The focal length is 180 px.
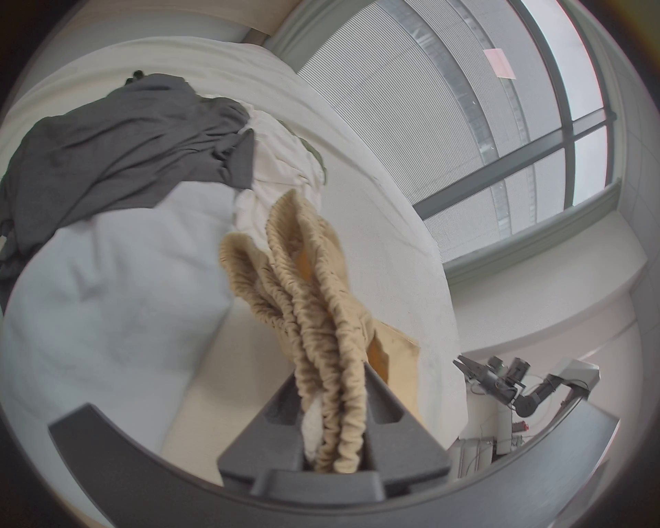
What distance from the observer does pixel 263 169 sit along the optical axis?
0.192m

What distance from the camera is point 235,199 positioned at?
0.544ft

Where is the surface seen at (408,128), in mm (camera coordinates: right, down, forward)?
(516, -883, 921)

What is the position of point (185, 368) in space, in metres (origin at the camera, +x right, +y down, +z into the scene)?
(-0.113, 0.082, 0.102)

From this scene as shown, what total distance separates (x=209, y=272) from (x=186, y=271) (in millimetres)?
21

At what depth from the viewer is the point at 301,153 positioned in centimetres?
25.0

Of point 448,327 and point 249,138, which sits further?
point 448,327

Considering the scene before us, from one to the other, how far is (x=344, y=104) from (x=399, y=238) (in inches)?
36.47

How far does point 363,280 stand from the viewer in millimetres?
343

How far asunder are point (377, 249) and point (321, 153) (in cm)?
28.6

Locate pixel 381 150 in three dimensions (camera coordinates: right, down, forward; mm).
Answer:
(359, -779, 1067)

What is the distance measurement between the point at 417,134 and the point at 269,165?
124.5 cm

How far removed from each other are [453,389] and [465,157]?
4.856 feet

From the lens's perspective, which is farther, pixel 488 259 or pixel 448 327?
pixel 488 259

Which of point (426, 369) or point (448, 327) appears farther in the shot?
point (448, 327)

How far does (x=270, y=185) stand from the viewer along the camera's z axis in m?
0.198

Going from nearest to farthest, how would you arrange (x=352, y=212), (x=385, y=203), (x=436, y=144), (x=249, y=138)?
(x=249, y=138) < (x=352, y=212) < (x=385, y=203) < (x=436, y=144)

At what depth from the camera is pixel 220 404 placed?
0.113 meters

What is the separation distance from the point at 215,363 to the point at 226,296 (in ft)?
0.206

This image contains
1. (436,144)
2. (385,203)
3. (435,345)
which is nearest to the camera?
(435,345)

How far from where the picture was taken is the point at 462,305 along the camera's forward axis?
1.691 metres

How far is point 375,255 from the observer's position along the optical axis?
0.417m

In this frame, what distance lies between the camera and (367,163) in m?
0.722
